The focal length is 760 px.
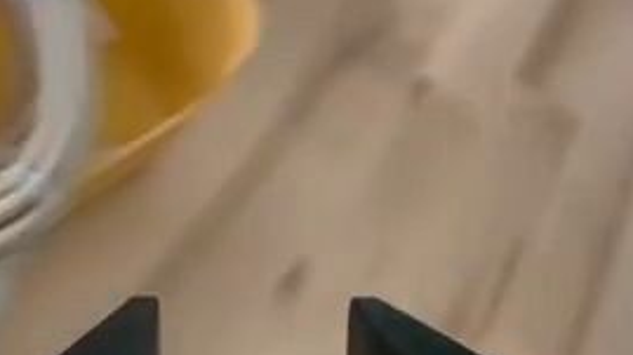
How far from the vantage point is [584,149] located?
43.2cm

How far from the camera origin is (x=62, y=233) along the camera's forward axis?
0.286 metres

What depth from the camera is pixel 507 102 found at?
16.81 inches

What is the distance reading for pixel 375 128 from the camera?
1.249 feet

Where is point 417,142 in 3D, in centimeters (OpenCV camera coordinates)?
(4.8, -1.7, 38.7)

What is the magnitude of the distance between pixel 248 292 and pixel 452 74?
18.2 centimetres

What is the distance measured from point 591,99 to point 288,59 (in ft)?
0.595

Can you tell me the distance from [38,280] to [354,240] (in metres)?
0.138

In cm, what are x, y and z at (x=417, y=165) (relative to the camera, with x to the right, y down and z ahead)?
(4.7, -0.5, 37.9)

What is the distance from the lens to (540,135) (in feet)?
1.389

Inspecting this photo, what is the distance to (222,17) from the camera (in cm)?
28.6

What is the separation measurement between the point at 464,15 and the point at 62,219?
0.874 ft

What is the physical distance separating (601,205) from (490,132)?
0.066 m

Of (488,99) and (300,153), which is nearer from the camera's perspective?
(300,153)

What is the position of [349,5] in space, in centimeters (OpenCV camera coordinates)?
(1.6, -9.2, 41.9)

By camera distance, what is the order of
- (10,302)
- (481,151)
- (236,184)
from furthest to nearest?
(481,151), (236,184), (10,302)

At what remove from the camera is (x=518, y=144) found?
41.4 cm

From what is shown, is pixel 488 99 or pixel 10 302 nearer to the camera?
pixel 10 302

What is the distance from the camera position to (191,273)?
0.987 feet

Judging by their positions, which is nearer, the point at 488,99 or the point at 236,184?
the point at 236,184

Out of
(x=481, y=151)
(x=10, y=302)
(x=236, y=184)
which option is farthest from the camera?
(x=481, y=151)

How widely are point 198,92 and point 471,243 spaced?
15.0 centimetres

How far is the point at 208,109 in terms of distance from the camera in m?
0.346
